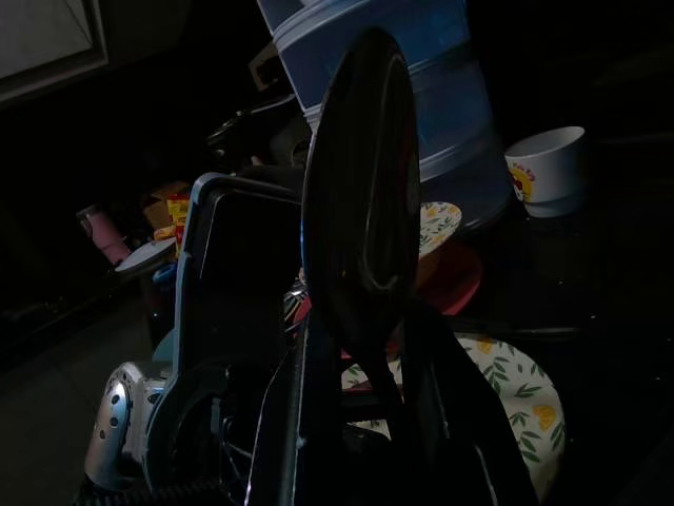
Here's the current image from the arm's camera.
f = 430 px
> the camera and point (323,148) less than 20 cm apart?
Yep
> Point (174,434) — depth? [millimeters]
158 mm
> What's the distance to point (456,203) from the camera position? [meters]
0.533 m
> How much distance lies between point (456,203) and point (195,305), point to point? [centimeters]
42.2 cm
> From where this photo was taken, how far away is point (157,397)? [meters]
0.225 m
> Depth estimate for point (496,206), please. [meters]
0.547 m
